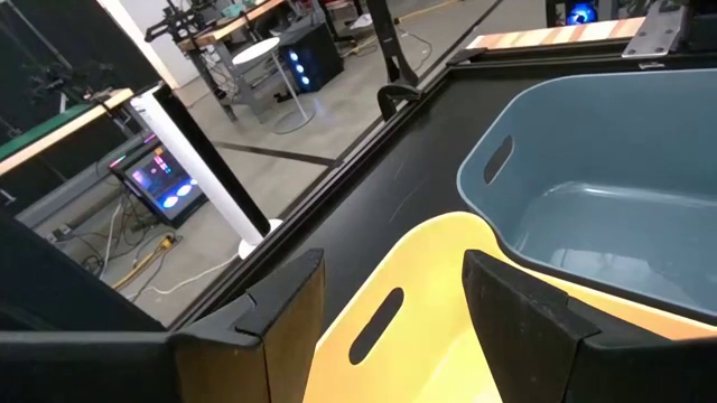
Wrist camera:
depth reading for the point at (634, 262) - 33.7 cm
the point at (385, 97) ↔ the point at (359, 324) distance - 65.3 cm
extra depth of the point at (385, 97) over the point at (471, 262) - 71.7 cm
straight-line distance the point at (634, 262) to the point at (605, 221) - 5.9 cm
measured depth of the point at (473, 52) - 84.5 cm
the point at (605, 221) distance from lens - 38.3 cm
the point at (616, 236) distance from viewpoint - 36.4 cm
